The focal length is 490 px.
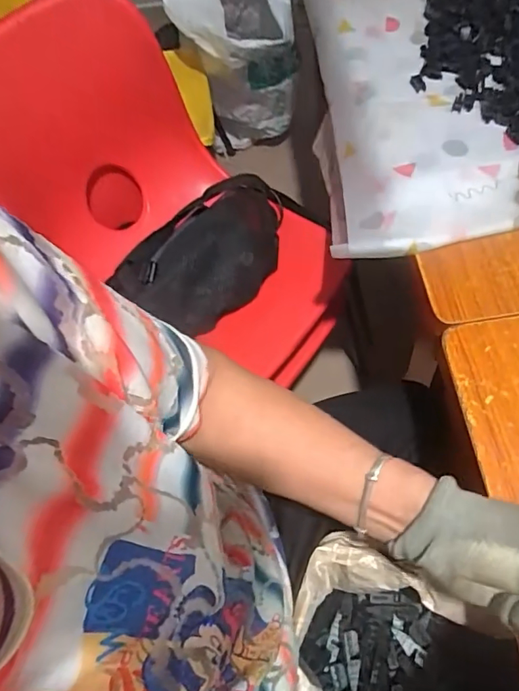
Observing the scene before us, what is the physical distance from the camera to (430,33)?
27.37 inches

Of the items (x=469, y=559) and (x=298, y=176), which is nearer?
(x=469, y=559)

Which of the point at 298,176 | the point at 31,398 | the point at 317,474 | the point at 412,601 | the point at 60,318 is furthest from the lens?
the point at 298,176

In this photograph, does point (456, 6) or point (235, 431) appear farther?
point (456, 6)

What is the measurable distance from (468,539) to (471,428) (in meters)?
0.152

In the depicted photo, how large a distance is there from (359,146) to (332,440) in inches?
17.70

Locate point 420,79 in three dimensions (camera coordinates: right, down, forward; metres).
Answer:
(0.215, -0.344, 0.651)

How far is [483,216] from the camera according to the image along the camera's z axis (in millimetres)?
517

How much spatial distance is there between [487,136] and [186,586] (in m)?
0.593

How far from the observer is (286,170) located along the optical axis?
60.75 inches

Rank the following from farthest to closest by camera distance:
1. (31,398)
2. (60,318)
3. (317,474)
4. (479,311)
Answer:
(479,311) > (317,474) > (60,318) > (31,398)

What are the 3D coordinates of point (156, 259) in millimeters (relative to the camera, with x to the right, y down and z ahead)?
(-136, -114, 729)

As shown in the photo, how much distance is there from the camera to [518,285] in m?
0.478

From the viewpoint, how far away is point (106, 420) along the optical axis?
0.825ft

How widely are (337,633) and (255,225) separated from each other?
0.560 m

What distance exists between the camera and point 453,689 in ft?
1.706

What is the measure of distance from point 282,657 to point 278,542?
0.113 m

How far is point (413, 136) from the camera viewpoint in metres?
0.583

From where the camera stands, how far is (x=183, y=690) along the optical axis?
9.53 inches

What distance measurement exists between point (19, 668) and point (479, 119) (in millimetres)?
684

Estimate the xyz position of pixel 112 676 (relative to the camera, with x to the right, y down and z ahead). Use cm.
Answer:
(-6.6, 15.3, 22.5)

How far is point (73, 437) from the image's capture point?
23.6 cm

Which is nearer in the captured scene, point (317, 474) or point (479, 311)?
point (317, 474)
